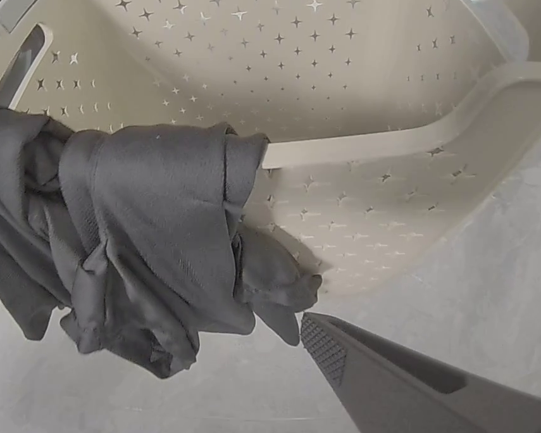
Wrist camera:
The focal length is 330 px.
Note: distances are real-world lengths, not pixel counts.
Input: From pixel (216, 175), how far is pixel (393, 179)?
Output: approx 9.6 centimetres
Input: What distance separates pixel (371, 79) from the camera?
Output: It's 39.6 centimetres away.
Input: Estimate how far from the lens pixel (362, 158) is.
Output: 14.3 centimetres.
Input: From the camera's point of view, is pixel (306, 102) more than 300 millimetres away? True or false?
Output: True
